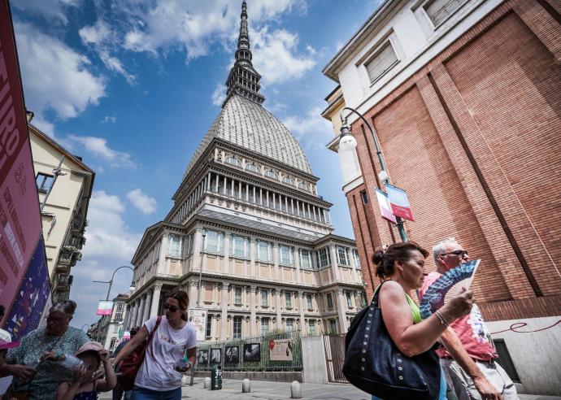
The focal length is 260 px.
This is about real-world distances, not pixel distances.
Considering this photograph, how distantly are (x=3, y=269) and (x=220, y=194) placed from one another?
3554 centimetres

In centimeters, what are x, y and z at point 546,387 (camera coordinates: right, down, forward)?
(649, 456, 645)

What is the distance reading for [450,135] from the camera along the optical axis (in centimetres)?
1055

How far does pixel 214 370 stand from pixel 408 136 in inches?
575

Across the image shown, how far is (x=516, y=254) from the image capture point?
8039 millimetres

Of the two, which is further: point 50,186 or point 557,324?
point 50,186

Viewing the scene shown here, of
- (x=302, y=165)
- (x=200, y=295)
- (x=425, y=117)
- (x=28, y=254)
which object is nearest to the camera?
(x=28, y=254)

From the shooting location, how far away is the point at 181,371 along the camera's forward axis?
11.4 ft

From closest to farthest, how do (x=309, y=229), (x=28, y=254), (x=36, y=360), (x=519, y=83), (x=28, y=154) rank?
(x=36, y=360), (x=28, y=154), (x=28, y=254), (x=519, y=83), (x=309, y=229)

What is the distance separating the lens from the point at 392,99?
43.7 feet

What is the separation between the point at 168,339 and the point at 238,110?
64.5m

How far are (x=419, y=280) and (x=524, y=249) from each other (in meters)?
8.35

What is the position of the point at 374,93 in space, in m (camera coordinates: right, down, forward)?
(5.05, -5.71, 14.24)

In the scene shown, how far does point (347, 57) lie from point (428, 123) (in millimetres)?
7120

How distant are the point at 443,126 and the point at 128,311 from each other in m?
46.4

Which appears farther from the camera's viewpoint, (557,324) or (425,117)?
(425,117)

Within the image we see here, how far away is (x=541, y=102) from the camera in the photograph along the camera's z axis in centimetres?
862

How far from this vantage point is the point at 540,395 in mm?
6445

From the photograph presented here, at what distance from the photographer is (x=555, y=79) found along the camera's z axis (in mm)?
8438

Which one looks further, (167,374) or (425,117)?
(425,117)

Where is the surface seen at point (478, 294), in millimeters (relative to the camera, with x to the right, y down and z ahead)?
(6572, 3144, 8789)

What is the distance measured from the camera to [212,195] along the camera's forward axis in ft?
127

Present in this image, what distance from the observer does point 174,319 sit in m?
3.59
